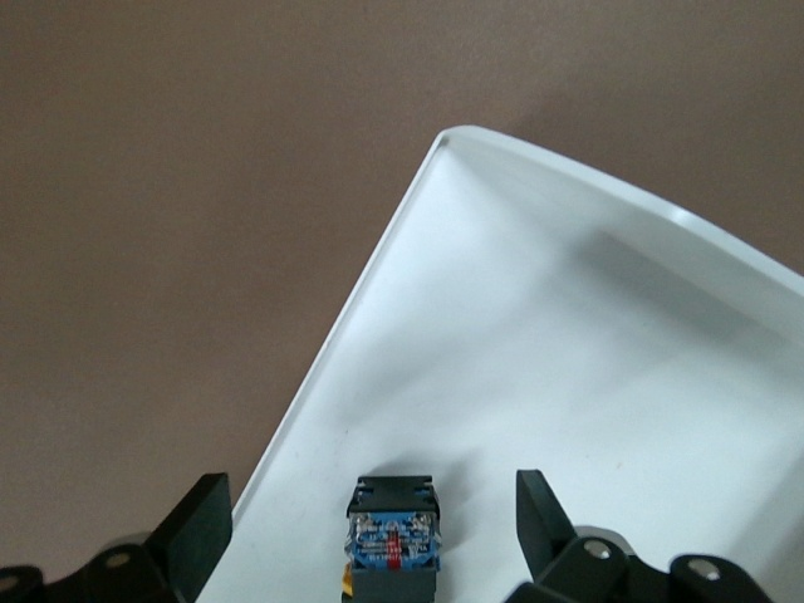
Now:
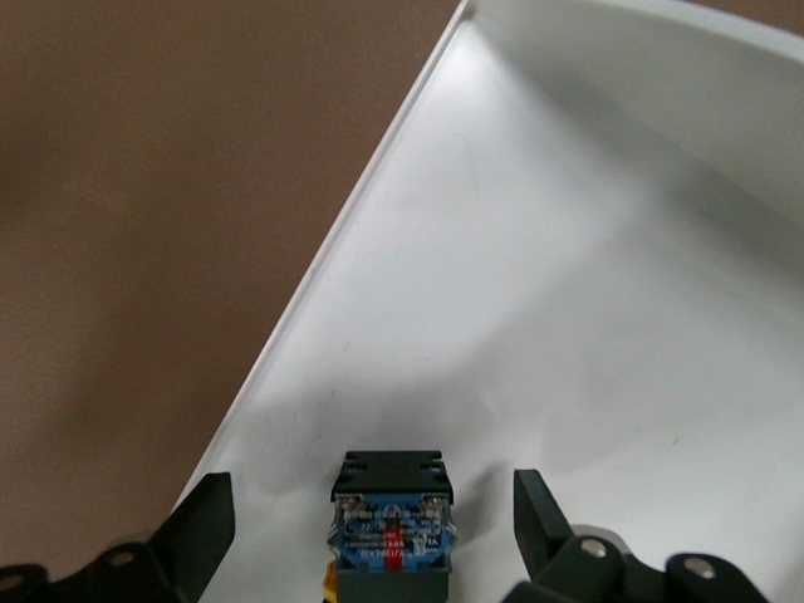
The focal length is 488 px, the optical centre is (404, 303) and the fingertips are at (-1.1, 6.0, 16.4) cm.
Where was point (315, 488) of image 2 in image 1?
[334, 507]
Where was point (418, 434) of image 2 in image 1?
[413, 463]
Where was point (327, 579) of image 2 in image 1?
[345, 576]
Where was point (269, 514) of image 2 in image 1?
[297, 528]
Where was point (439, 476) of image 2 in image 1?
[428, 498]
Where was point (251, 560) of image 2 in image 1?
[285, 564]
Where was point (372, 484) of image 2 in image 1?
[377, 505]
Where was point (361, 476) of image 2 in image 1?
[368, 498]
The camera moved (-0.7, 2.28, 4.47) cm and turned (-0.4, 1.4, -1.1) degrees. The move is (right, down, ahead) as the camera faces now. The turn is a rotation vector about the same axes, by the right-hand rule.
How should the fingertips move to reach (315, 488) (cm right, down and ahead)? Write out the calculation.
Same point in image 1: (334, 507)
Lens distortion: small
Without the rotation = (334, 507) rotated by (0.4, -1.4, 1.1) degrees = (318, 502)
Disparity in y = 502 - 488 = 14 px
Pixels from centre = 502 - 303 = 199 px
Depth = (focal length * move down - pixels from centre * move ahead) / disparity = (488 * 2.28 - 199 * 4.47) / 14 = (1112.64 - 889.53) / 14 = 223.11 / 14 = 15.9 cm
Right of the camera = (x - centre x) * depth / focal length = (315 - 404) * 15.9 / 488 = -2.9 cm
Down from the camera = (y - centre y) * depth / focal length = (488 - 303) * 15.9 / 488 = 6.0 cm
Offset = (right, down, depth) - fingertips = (-2.9, 6.0, 15.9) - (-1.1, 6.0, 16.4) = (-1.8, 0.0, -0.5) cm
Between the fingers? yes
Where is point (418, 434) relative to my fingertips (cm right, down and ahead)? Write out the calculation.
Same point in image 1: (413, 463)
Lens distortion: small
Without the rotation = (413, 463) rotated by (0.4, -1.4, 1.1) degrees = (398, 459)
Disparity in y = 459 - 434 = 25 px
Pixels from centre = 459 - 303 = 156 px
Depth = (focal length * move down - pixels from centre * move ahead) / disparity = (488 * 2.28 - 156 * 4.47) / 25 = (1112.64 - 697.32) / 25 = 415.32 / 25 = 16.6 cm
Right of the camera = (x - centre x) * depth / focal length = (418 - 404) * 16.6 / 488 = 0.5 cm
Down from the camera = (y - centre y) * depth / focal length = (434 - 303) * 16.6 / 488 = 4.5 cm
Offset = (right, down, depth) - fingertips = (0.5, 4.5, 16.6) - (-1.1, 6.0, 16.4) = (1.6, -1.5, 0.2) cm
Between the fingers? maybe
